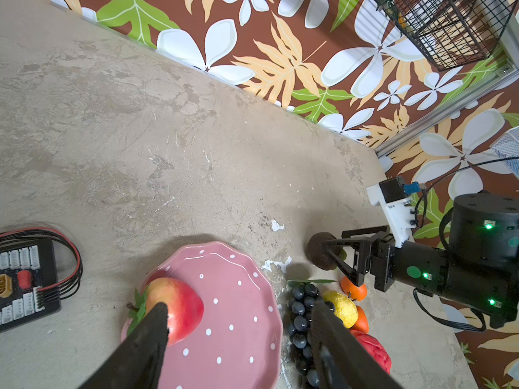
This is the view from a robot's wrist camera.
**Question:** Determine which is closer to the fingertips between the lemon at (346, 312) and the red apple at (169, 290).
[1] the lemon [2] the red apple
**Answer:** 2

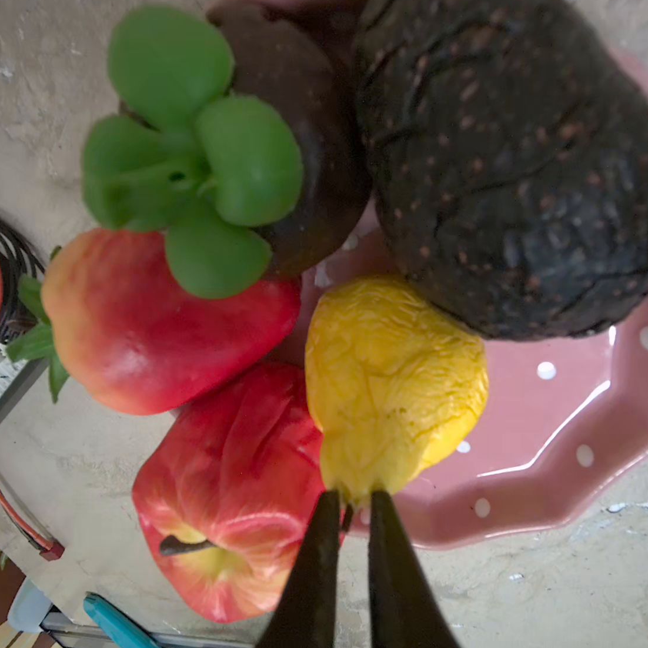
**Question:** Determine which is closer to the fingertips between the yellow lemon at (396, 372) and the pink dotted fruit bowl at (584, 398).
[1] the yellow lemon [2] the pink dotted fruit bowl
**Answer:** 1

